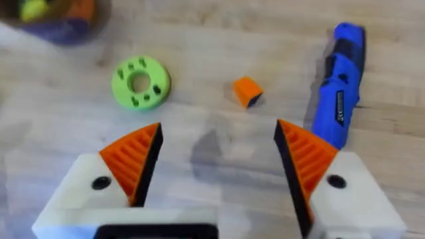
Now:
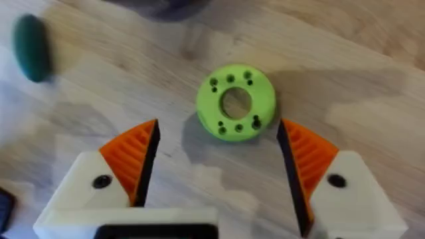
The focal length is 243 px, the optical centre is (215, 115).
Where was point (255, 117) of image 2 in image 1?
[154, 86]
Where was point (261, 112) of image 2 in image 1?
[159, 82]
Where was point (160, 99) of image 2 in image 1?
[86, 100]
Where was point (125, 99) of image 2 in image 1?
[58, 108]
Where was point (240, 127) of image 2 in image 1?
[147, 96]
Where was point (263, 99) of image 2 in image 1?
[156, 73]
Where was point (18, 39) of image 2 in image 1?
out of view
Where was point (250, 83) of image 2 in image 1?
[144, 65]
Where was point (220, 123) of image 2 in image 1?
[132, 98]
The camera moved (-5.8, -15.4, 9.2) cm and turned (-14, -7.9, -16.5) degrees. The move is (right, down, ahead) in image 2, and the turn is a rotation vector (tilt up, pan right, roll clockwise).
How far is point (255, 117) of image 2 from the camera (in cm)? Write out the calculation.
In image 1: (154, 86)
Lens distortion: small
Corrected for the turn = (154, 86) rotated by (14, 7.9, 16.5) degrees = (205, 12)
Parallax in y = 12 - 117 = -105 px
Pixels from centre = 12 - 115 = -103 px
Depth = (focal length * move down - pixels from centre * move ahead) / parallax = (243 * (-15.4) - (-103) * 9.2) / (-105) = (-3742.2 - (-947.6)) / (-105) = -2794.6 / (-105) = 26.6 cm
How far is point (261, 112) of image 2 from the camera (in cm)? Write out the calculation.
In image 1: (159, 82)
Lens distortion: small
Corrected for the turn = (159, 82) rotated by (14, 7.9, 16.5) degrees = (211, 9)
Parallax in y = 9 - 112 = -103 px
Pixels from centre = 9 - 115 = -106 px
Depth = (focal length * move down - pixels from centre * move ahead) / parallax = (243 * (-15.4) - (-106) * 9.2) / (-103) = (-3742.2 - (-975.2)) / (-103) = -2767 / (-103) = 26.9 cm
